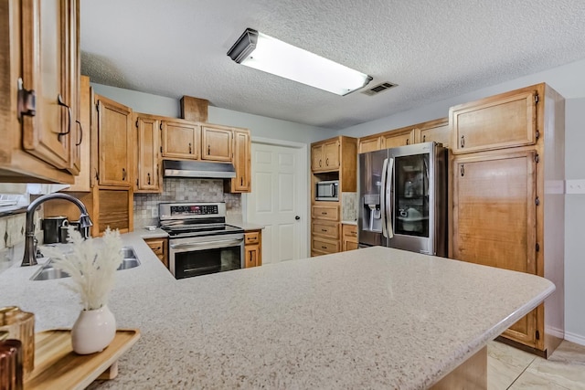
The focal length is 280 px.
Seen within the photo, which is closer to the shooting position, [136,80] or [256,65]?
[256,65]

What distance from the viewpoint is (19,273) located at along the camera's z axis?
4.35 feet

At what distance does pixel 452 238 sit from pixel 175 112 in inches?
133

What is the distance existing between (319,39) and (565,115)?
89.7 inches

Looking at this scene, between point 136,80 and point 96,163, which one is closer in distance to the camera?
point 96,163

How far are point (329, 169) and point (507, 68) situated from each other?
2330 millimetres

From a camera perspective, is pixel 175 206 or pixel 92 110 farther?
pixel 175 206

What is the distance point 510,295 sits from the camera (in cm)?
99

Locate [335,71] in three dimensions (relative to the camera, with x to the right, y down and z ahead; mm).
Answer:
(395, -1122, 2529)

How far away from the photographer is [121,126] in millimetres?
2686

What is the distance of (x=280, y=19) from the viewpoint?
1.83m

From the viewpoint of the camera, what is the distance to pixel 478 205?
2518mm

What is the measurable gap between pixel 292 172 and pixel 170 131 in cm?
195

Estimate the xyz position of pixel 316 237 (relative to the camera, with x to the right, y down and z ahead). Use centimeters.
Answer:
(39, 69, 446)

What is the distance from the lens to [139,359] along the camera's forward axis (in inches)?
23.4

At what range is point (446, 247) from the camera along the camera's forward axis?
2850 millimetres

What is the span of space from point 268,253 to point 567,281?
328cm

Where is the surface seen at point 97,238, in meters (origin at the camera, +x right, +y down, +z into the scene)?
(-1.62, 0.37, 2.31)

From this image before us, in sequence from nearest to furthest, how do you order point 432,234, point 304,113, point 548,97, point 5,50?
point 5,50 → point 548,97 → point 432,234 → point 304,113

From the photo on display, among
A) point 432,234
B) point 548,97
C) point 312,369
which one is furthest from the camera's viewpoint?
point 432,234

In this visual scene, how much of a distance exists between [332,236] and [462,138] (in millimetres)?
2169

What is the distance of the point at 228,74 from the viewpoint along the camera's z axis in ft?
8.77

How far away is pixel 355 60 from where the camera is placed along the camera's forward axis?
2393 millimetres
